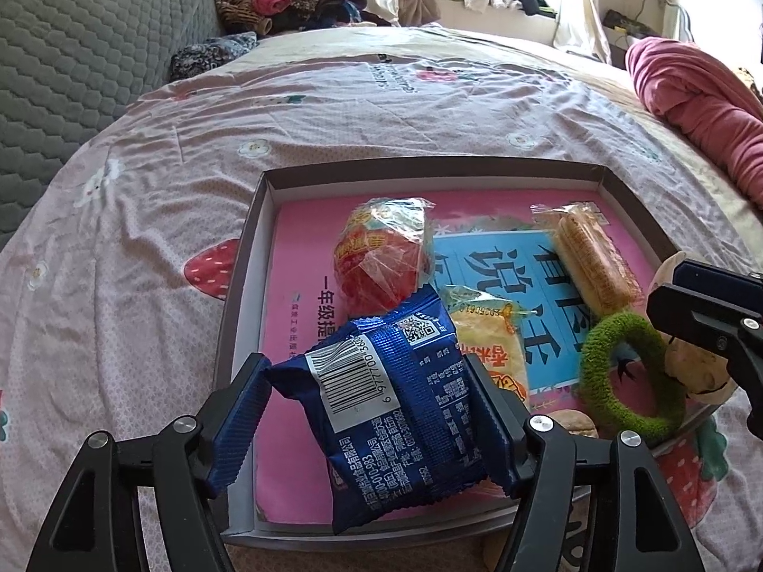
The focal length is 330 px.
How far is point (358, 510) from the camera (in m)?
0.080
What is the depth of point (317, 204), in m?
0.238
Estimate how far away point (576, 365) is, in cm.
15.1
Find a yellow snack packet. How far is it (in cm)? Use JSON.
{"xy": [488, 344], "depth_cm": 13.6}
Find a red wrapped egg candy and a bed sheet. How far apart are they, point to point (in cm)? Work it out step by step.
Red wrapped egg candy: pixel (382, 254), depth ≈ 14.5 cm
Bed sheet: pixel (319, 122), depth ≈ 32.7 cm
Difference across the image ≈ 16.6 cm
Depth difference = 32.7 − 14.5 = 18.2 cm
Distance = √(difference across the image² + depth difference²) = √(16.6² + 18.2²) = 24.6 cm
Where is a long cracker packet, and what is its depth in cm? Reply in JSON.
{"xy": [591, 262], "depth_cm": 16.6}
